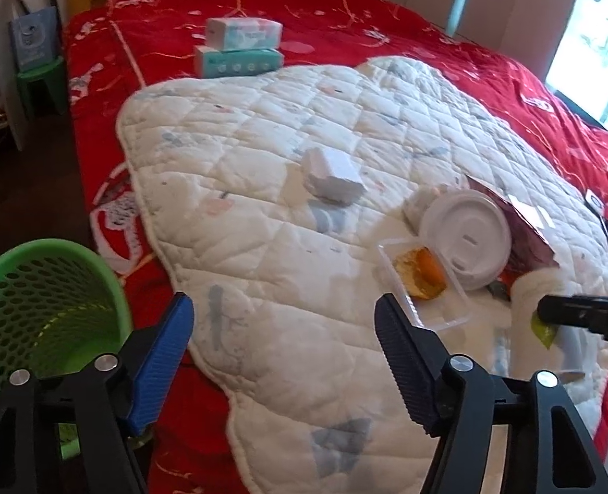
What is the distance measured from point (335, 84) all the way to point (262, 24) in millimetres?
175

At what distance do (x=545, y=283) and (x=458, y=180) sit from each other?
0.784 feet

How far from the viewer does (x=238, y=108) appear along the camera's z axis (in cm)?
39.8

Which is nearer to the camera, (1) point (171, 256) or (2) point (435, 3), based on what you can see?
(1) point (171, 256)

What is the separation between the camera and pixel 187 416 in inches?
8.94

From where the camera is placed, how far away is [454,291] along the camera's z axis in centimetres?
26.5

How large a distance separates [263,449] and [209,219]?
0.619 feet

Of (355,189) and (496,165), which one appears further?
(496,165)

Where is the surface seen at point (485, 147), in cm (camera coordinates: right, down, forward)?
(32.9, -16.8, 49.1)

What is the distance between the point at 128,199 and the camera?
358 millimetres

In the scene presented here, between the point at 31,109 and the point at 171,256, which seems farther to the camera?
the point at 31,109

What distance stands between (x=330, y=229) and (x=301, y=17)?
107.1 centimetres

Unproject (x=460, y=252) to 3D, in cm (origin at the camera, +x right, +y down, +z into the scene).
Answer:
(13.7, 0.7, 25.8)

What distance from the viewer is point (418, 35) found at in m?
1.132

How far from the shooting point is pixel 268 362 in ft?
0.672

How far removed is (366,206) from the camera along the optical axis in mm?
326

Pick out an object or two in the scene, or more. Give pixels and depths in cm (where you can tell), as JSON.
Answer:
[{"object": "green mesh bin", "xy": [36, 322]}, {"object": "red bedspread", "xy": [178, 13], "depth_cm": 77.6}, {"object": "small white box", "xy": [332, 176], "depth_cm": 29.1}, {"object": "green stool", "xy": [43, 76], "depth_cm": 95.3}, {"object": "lid", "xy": [464, 238], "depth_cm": 25.9}]

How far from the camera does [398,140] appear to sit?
0.438 meters
